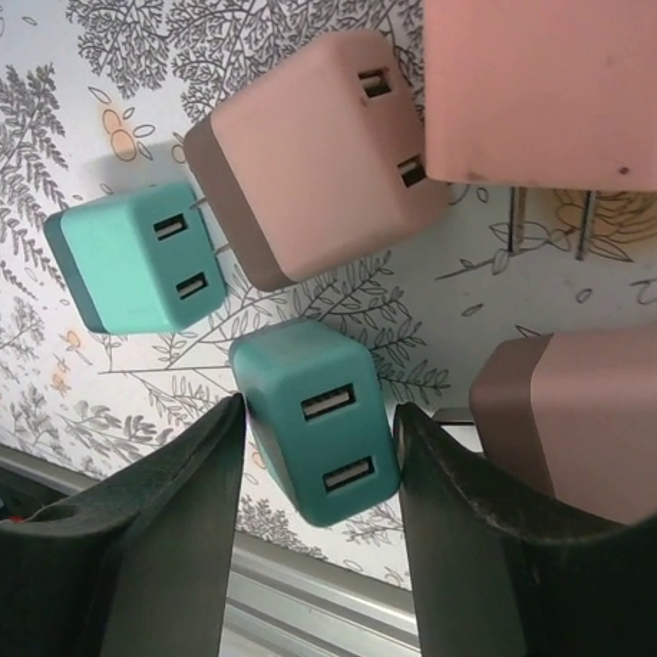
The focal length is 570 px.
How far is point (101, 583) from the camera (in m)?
0.06
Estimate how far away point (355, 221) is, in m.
0.11
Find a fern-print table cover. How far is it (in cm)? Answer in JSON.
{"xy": [12, 114], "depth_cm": 20.0}
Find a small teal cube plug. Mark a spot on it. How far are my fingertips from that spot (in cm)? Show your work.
Where the fingertips would meet: at (319, 414), depth: about 14.9 cm
Small teal cube plug: at (304, 376), depth: about 12.4 cm
Forward = object depth - fingertip depth = 12.4 - 14.9 = -2.5 cm
Right of the fingertips: about -0.3 cm
Down from the fingertips: about -1.2 cm
Straight-line distance = sqrt(forward^2 + right^2 + down^2) = sqrt((-2.5)^2 + (-0.3)^2 + (-1.2)^2) = 2.8 cm
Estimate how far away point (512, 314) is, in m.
0.13
